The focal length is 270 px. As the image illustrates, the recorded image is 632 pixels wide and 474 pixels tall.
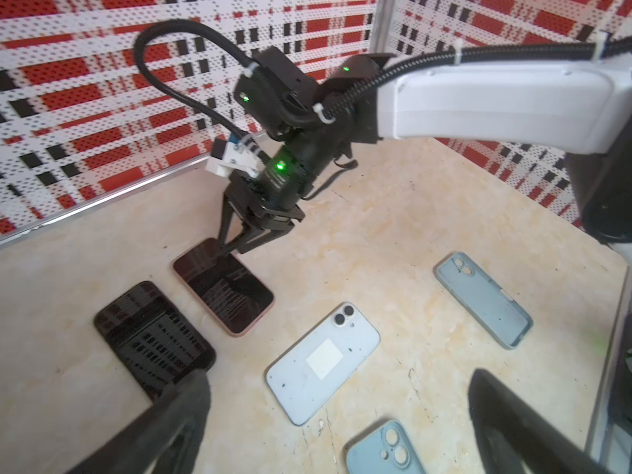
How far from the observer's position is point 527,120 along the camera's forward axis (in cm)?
18.4

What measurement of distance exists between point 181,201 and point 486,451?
51.4 centimetres

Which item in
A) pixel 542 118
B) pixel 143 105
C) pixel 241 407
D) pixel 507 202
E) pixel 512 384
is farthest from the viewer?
pixel 507 202

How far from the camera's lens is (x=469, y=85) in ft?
0.620

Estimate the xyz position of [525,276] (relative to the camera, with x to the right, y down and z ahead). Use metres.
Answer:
(0.368, 0.065, 0.438)

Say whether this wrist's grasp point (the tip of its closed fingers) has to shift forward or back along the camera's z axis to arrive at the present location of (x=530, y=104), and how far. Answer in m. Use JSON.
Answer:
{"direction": "forward", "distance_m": 0.083}

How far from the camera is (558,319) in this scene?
1.295 feet

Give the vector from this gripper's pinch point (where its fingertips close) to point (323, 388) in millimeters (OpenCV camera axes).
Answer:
(3, 121, 230)

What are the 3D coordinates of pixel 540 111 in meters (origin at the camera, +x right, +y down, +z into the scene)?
(0.161, -0.084, 0.177)

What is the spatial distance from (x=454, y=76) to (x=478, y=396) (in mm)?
203

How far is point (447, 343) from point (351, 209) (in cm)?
26.3

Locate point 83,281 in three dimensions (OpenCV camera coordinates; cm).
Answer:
(-31.4, 5.6, 39.3)

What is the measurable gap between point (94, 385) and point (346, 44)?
0.784 m

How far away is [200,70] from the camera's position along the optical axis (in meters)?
0.506

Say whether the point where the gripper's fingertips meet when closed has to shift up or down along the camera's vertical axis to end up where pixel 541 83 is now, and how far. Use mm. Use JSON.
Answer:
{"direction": "up", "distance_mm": 148}

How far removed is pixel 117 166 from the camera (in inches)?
20.34

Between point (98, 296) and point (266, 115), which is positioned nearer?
point (266, 115)

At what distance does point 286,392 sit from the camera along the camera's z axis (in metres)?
0.320

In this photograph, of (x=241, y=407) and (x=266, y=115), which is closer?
(x=266, y=115)

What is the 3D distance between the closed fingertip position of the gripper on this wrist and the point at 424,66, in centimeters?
22.5

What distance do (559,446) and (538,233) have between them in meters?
0.592

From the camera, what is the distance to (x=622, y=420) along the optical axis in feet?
1.024

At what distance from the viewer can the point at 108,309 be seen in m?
0.359

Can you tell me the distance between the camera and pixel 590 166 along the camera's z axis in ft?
0.596

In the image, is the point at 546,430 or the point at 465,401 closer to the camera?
the point at 546,430

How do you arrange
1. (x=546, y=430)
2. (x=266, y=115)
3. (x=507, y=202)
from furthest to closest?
(x=507, y=202), (x=266, y=115), (x=546, y=430)

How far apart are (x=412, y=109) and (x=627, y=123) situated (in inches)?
5.38
